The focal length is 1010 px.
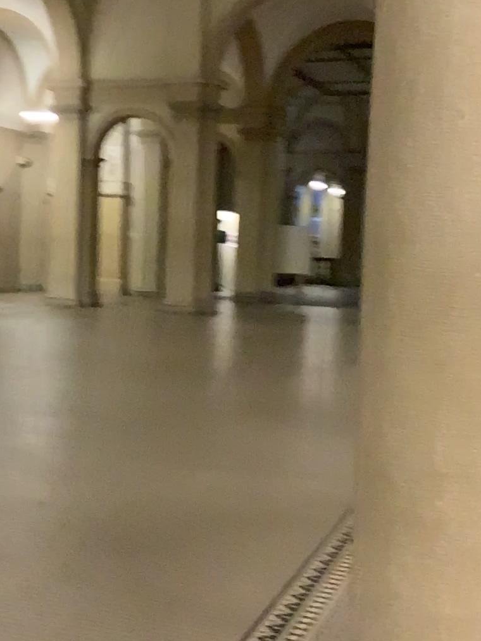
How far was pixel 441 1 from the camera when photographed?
1983 millimetres

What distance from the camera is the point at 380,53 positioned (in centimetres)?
210

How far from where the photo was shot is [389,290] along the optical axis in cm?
207

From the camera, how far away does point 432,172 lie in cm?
201

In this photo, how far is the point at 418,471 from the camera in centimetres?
206

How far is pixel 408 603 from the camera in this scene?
208cm

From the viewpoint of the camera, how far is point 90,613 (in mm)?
3868
